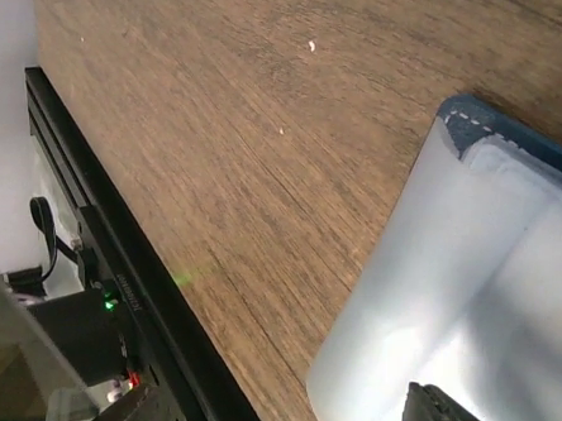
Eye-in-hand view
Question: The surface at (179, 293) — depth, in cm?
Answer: 28cm.

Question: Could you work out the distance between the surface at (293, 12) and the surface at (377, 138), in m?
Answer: 0.05m.

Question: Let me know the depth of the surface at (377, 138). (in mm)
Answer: 127mm.

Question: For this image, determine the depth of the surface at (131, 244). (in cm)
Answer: 33cm.

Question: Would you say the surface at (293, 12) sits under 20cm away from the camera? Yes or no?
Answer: Yes.

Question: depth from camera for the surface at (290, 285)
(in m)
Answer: 0.17m.

